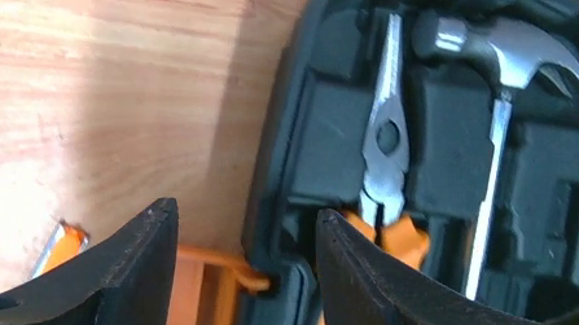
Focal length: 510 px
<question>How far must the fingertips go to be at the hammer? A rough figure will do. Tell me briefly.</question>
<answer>117 millimetres, roughly.</answer>
